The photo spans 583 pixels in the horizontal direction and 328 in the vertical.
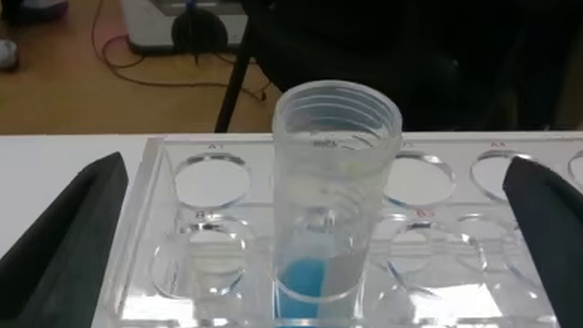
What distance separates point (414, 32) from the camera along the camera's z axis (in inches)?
25.68

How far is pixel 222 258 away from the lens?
0.216 metres

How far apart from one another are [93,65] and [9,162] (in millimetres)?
1662

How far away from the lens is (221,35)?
1.791 m

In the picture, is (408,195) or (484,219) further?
(408,195)

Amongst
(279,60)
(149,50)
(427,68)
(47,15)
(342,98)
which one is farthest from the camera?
(47,15)

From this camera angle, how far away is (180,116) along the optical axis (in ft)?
5.080

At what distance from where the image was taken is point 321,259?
0.424ft

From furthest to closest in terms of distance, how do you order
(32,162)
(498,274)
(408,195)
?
(32,162)
(408,195)
(498,274)

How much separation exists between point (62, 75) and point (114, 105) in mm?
311

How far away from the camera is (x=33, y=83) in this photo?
5.601 ft

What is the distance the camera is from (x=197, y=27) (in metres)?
1.758

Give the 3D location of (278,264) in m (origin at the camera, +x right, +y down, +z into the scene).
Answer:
(-0.004, 0.030, 0.141)

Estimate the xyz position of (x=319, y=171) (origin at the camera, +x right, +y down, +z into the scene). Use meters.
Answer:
(0.006, 0.002, 0.107)

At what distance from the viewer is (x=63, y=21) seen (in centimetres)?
208.0

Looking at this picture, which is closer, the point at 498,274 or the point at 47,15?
the point at 498,274

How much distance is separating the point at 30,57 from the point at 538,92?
1773mm

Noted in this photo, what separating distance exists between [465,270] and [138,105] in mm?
1514

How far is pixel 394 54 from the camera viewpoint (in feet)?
2.291

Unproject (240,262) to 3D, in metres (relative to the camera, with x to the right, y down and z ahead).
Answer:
(-0.023, 0.045, 0.215)

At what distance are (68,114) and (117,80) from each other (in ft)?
0.783

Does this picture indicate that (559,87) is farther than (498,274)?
Yes

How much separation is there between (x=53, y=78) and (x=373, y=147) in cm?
186.2
